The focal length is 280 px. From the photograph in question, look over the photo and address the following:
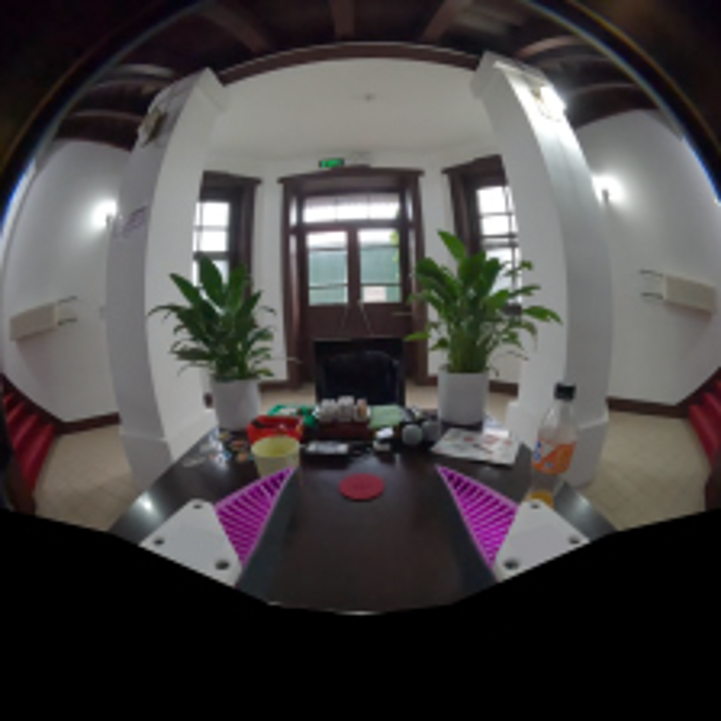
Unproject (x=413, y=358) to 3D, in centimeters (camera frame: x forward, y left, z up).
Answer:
(394.4, -72.5, 0.1)

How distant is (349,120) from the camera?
7.323 ft

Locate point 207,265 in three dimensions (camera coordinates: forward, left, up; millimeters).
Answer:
(695, 449, 271)

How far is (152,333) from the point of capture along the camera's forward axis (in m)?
1.151

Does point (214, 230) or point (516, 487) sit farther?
point (214, 230)

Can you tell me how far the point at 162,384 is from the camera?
1231 mm

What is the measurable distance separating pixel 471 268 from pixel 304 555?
2.404ft

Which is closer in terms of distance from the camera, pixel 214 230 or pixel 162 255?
pixel 162 255

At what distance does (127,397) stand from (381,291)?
3.351 m

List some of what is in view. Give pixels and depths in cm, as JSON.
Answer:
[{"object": "brown door", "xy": [352, 275], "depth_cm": 381.6}]

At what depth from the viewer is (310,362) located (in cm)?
402.0

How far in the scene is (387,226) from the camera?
12.042ft

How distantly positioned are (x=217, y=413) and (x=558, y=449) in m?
0.870

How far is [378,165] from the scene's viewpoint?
3.156m

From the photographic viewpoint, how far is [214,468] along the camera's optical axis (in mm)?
562

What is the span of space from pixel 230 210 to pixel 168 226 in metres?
2.621

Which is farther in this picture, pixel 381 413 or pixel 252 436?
pixel 381 413

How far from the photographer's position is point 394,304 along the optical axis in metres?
3.877
